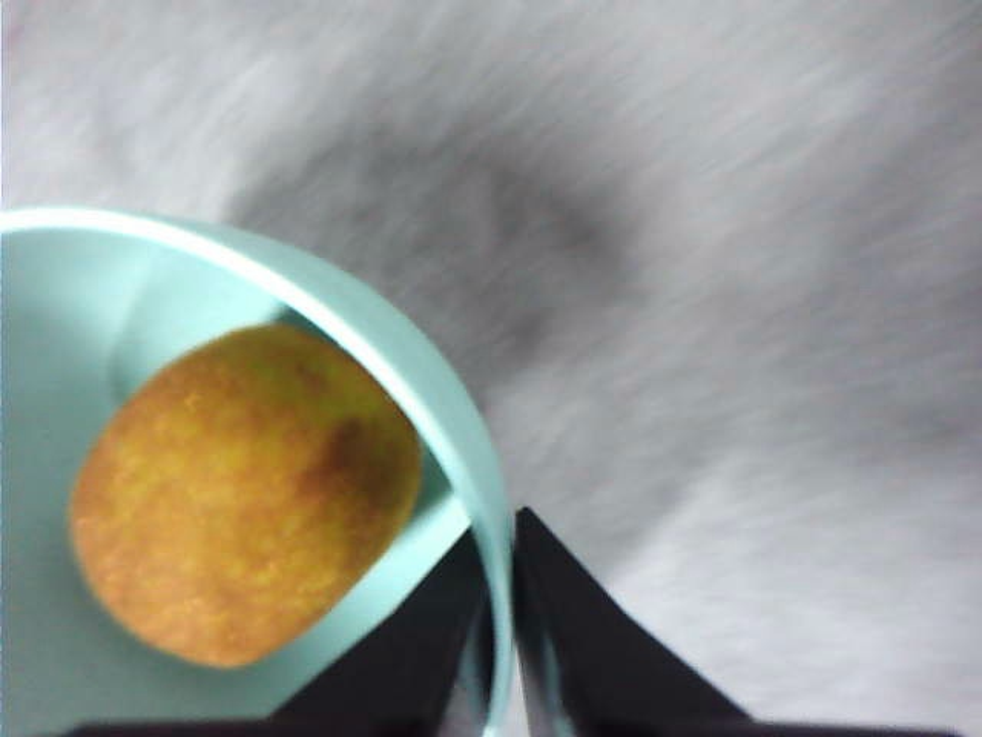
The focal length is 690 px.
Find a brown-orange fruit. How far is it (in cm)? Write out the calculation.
Pixel: (250, 482)
Opposite edges: (137, 391), (341, 596)
Apparent size = √((341 − 137)² + (596 − 391)²) = 289 px
True size ≈ 5.1 cm
Depth = focal length × true size / apparent size = 690 × 5.1 / 289 = 12.2 cm
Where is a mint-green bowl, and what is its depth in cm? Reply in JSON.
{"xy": [111, 292], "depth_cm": 13.6}
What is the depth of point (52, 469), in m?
0.14
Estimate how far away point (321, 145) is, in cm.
14.7
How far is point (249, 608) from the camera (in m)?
0.12
